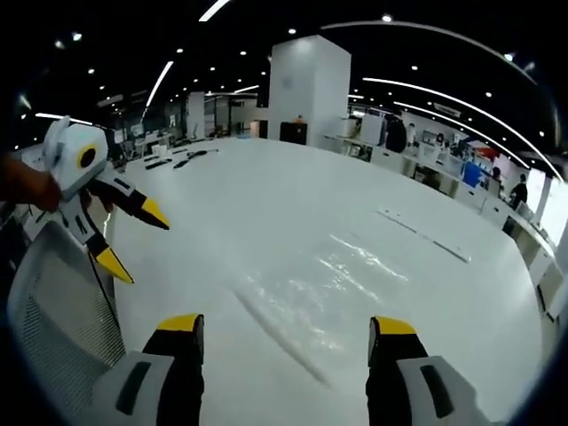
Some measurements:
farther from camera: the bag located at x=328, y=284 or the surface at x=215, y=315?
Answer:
The bag located at x=328, y=284
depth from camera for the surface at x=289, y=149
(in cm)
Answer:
About 109.7 centimeters
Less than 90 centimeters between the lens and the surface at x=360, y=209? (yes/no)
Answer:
Yes
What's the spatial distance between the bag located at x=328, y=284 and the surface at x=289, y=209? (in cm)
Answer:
About 22.0 centimeters
